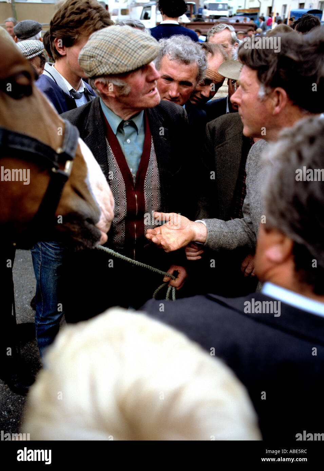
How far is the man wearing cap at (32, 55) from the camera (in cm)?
358.2
